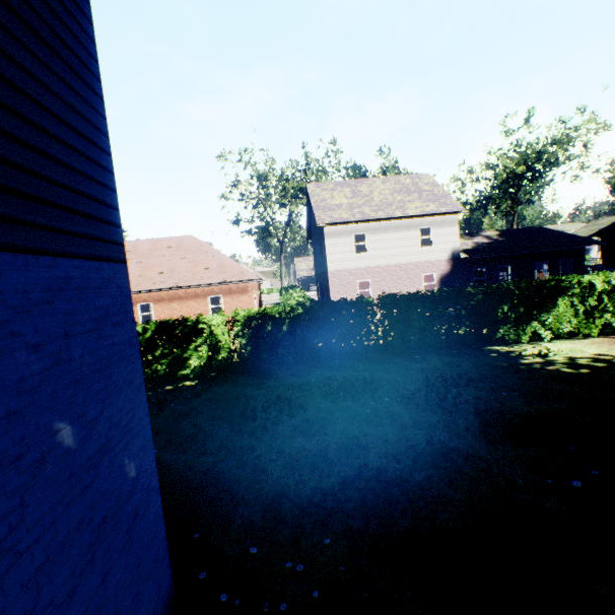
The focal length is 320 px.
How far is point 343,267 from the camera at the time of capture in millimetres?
24166

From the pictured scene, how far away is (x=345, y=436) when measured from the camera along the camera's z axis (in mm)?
6470

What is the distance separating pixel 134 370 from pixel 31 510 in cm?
140

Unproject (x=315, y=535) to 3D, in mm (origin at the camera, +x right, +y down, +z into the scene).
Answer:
(95, 2838, 4108)

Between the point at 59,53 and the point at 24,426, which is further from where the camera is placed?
the point at 59,53

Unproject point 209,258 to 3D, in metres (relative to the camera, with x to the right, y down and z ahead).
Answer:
(-7.74, -3.91, 25.54)

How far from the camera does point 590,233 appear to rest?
123 feet

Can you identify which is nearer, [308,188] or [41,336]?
[41,336]

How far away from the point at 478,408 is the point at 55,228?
783cm

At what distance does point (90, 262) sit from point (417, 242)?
964 inches

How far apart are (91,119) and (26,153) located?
1030 mm

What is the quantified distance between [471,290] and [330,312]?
5.05m

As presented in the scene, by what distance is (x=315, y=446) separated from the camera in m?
6.24

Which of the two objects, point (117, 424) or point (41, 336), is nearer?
point (41, 336)

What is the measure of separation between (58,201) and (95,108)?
47.6 inches

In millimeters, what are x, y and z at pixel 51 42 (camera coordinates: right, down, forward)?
(-1857, -1925, 2305)

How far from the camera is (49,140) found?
2.19m

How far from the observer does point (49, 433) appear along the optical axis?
6.40ft

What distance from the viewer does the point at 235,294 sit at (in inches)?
936

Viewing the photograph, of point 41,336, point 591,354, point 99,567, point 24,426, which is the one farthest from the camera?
point 591,354

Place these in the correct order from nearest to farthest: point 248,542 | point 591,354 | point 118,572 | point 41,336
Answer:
point 41,336 → point 118,572 → point 248,542 → point 591,354

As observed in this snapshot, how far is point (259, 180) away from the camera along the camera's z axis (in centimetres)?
3430

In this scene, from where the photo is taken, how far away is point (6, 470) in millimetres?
1648
